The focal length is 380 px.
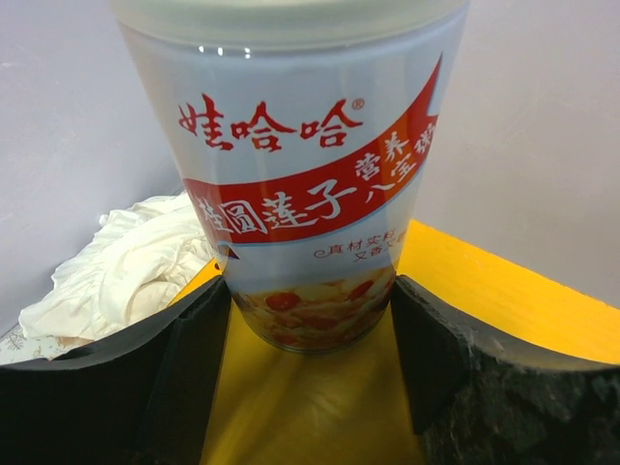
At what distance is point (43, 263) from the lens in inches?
22.82

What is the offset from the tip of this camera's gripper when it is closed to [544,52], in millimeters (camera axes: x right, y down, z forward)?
(184, -164, 147)

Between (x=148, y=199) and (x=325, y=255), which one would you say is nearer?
(x=325, y=255)

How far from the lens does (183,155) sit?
72 millimetres

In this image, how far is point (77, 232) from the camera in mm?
605

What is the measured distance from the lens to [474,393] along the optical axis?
7.3 cm

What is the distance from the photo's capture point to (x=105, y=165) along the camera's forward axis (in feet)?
1.934

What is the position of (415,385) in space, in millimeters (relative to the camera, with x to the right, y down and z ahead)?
(31, 45, 115)

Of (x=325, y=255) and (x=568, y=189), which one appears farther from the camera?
(x=568, y=189)

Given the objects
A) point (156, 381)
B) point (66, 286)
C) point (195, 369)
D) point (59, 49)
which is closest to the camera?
point (156, 381)

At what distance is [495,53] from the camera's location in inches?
12.49

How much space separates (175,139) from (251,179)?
17 millimetres

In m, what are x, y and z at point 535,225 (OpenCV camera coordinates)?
(0.243, -0.013, 0.413)

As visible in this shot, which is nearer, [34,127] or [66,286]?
[34,127]

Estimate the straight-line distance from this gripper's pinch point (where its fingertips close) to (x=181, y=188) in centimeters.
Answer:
66.5

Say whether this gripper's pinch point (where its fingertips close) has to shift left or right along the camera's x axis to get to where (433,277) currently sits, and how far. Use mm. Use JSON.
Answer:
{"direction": "right", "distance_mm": 49}

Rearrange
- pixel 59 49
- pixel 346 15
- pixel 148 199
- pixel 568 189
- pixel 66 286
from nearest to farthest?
1. pixel 346 15
2. pixel 568 189
3. pixel 59 49
4. pixel 66 286
5. pixel 148 199

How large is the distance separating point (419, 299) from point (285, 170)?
69mm

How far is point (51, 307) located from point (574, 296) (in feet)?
1.965

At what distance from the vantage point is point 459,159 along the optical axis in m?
0.411

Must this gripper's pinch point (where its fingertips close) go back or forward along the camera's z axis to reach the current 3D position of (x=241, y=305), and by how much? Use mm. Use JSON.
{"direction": "back", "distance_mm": 23}

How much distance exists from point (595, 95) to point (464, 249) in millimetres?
240

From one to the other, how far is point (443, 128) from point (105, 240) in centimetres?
50.2

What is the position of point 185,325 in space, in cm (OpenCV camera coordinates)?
(-3.2, 2.2, 9.6)

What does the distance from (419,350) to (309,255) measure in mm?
49

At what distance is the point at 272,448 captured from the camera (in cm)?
11.9

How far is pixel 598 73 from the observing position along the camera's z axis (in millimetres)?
286
